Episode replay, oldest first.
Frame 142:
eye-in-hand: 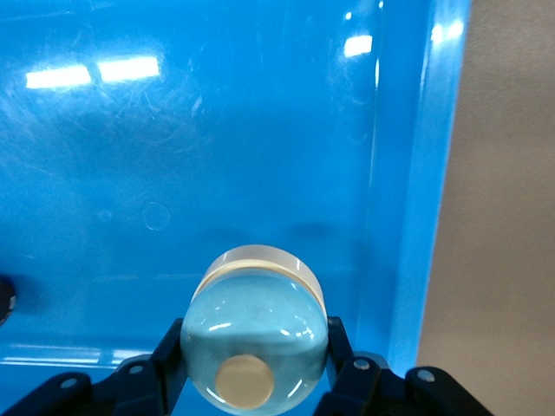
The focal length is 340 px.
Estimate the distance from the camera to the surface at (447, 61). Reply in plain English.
It's about 121 millimetres away.

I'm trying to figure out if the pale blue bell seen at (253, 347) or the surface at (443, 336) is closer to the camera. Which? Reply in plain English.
Should be the pale blue bell seen at (253, 347).

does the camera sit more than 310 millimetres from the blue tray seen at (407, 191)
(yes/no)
No

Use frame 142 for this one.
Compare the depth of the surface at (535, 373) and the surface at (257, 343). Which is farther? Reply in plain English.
The surface at (535, 373) is more distant.

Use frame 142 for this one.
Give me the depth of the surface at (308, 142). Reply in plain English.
Estimated at 163 millimetres.

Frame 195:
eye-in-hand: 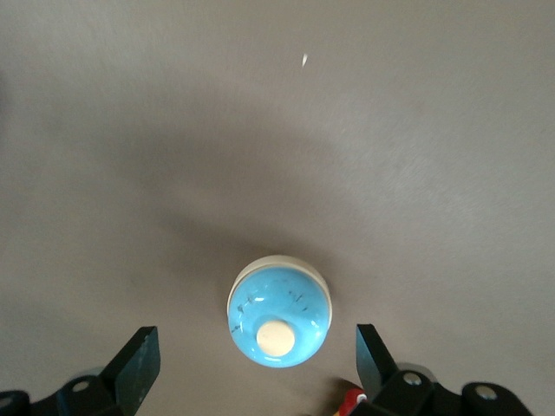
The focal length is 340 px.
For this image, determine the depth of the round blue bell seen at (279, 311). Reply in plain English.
It's 173 millimetres away.

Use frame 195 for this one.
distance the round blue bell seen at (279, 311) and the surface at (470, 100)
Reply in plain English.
Around 157 millimetres, point to point.

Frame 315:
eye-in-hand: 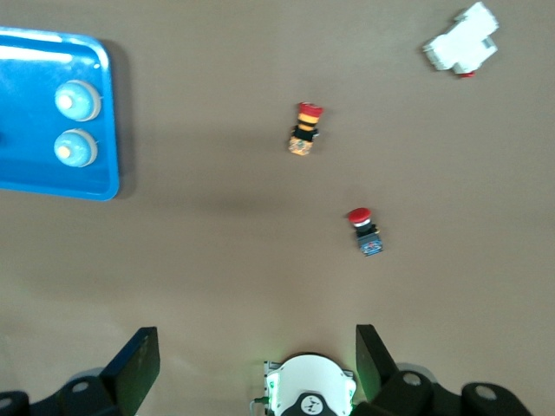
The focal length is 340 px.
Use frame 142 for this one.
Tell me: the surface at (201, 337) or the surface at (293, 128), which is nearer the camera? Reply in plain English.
The surface at (201, 337) sits closer.

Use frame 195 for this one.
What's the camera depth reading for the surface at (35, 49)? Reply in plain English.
Looks like 195 millimetres.

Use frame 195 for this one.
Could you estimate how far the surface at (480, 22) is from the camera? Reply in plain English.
Around 180 millimetres.

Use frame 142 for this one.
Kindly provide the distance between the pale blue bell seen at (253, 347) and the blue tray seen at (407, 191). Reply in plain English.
roughly 85 millimetres

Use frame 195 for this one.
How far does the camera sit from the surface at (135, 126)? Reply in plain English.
It's 199 millimetres away.

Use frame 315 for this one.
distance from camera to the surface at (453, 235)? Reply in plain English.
Close to 575 millimetres.

